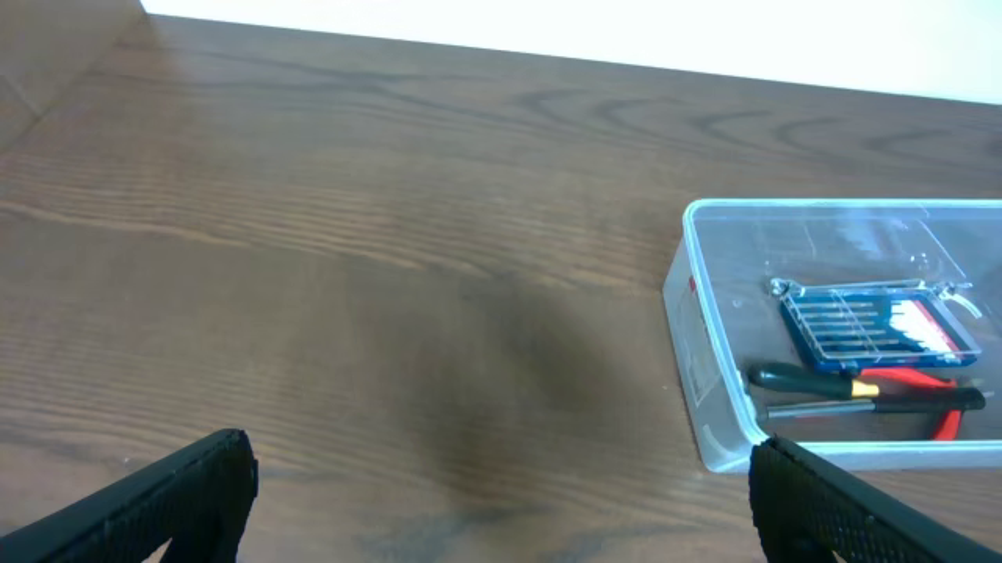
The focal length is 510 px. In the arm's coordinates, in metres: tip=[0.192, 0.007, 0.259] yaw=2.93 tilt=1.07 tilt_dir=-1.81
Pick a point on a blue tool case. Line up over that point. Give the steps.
Blue tool case: at (869, 319)
Where the gripper would land: below the image
Gap right in the image: about 0.313 m
Gap up in the image: about 0.187 m
Image right, in the arm's axes = (cos(yaw), sin(yaw)) = (cos(2.93), sin(2.93)) = (-0.978, 0.210)
Image up, in the arm's axes = (-sin(yaw), cos(yaw)) = (-0.210, -0.978)
Move = gap right * image right + gap up * image up = 0.313 * (-0.978, 0.210) + 0.187 * (-0.210, -0.978) = (-0.345, -0.117) m
Target = tip + move = (0.192, 0.007) + (-0.345, -0.117) = (-0.153, -0.110) m
Distance to move = sqrt((-0.345)^2 + (-0.117)^2) = 0.364 m
Lined up before the move (within 0.02 m)? 0.364 >= 0.02, so no
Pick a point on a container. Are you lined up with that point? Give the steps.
Container: at (700, 376)
Where the gripper would land: below the image
Gap right in the image: about 0.142 m
Gap up in the image: about 0.118 m
Image right, in the arm's axes = (cos(yaw), sin(yaw)) = (cos(2.93), sin(2.93)) = (-0.978, 0.210)
Image up, in the arm's axes = (-sin(yaw), cos(yaw)) = (-0.210, -0.978)
Move = gap right * image right + gap up * image up = 0.142 * (-0.978, 0.210) + 0.118 * (-0.210, -0.978) = (-0.164, -0.086) m
Target = tip + move = (0.192, 0.007) + (-0.164, -0.086) = (0.028, -0.079) m
Distance to move = sqrt((-0.164)^2 + (-0.086)^2) = 0.185 m
Lined up (within 0.02 m)? 0.185 >= 0.02, so no
